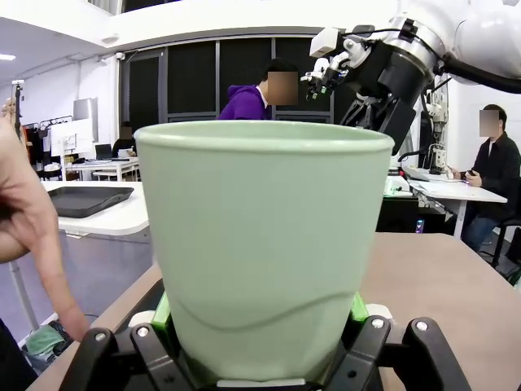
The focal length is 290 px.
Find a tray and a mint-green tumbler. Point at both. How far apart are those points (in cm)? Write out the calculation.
Tray: pixel (78, 203), depth ≈ 77.4 cm
Mint-green tumbler: pixel (263, 208), depth ≈ 6.5 cm
Difference in the image plane ≈ 54.5 cm
Depth difference = 77.4 - 6.5 = 70.9 cm
Total distance = √(difference in the image plane² + depth difference²) = √(54.5² + 70.9²) = 89.4 cm
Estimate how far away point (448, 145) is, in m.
3.856
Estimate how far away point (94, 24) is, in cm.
365.9
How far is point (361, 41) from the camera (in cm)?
30.1
